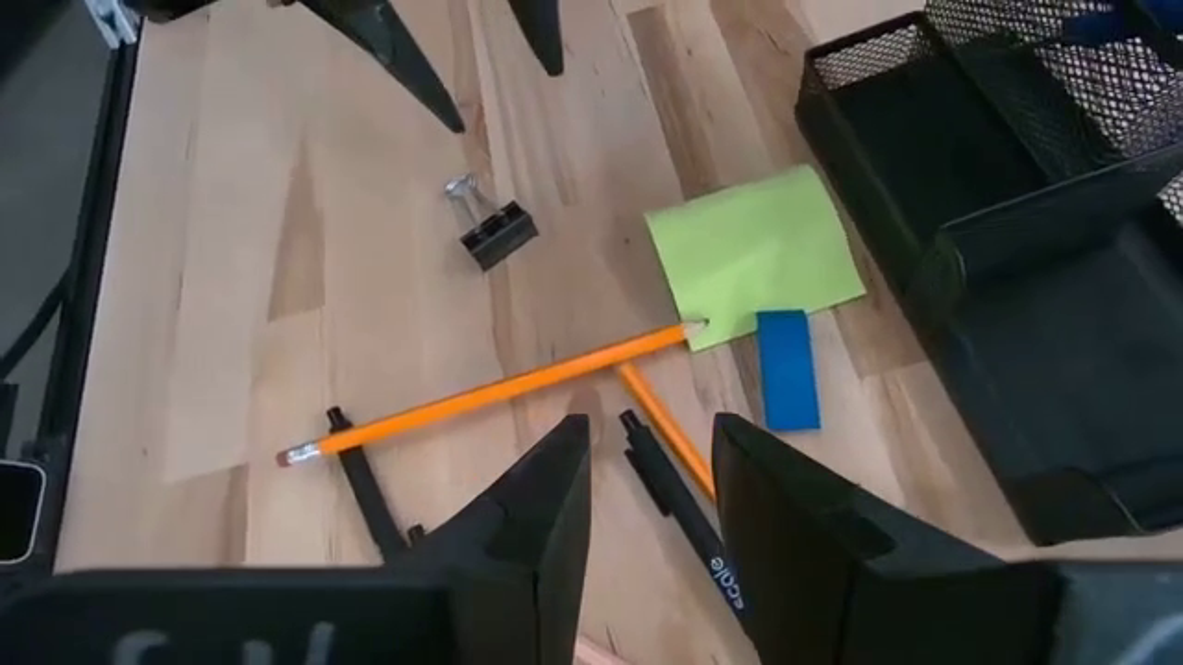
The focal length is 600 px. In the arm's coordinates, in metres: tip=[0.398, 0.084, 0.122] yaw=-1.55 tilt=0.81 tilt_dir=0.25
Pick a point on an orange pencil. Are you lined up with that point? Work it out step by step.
Orange pencil: pixel (500, 392)
Going straight down, the gripper lands at: (711, 524)
Error right in the picture ≈ -0.081 m
Error up in the picture ≈ 0.052 m
Picture right, in the arm's axes = (cos(yaw), sin(yaw)) = (cos(-1.55), sin(-1.55)) = (0.021, -1.000)
Picture up, in the arm's axes = (-sin(yaw), cos(yaw)) = (1.000, 0.021)
Move = error right · picture right + error up · picture up = -0.081 · (0.021, -1.000) + 0.052 · (1.000, 0.021) = (0.050, 0.082) m
New position = tip + move = (0.398, 0.084) + (0.050, 0.082) = (0.448, 0.166) m
Length of the move = √(0.050² + 0.082²) = 0.096 m
Lined up (within 0.02 m)? 0.096 ≥ 0.02, so no
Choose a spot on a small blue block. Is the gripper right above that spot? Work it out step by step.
Small blue block: pixel (786, 370)
Going straight down, the gripper lands at: (711, 524)
Error right in the picture ≈ 0.033 m
Error up in the picture ≈ 0.056 m
Picture right, in the arm's axes = (cos(yaw), sin(yaw)) = (cos(-1.55), sin(-1.55)) = (0.021, -1.000)
Picture up, in the arm's axes = (-sin(yaw), cos(yaw)) = (1.000, 0.021)
Move = error right · picture right + error up · picture up = 0.033 · (0.021, -1.000) + 0.056 · (1.000, 0.021) = (0.057, -0.032) m
New position = tip + move = (0.398, 0.084) + (0.057, -0.032) = (0.455, 0.052) m
Length of the move = √(0.057² + (-0.032)²) = 0.065 m
Lined up (within 0.02 m)? 0.065 ≥ 0.02, so no
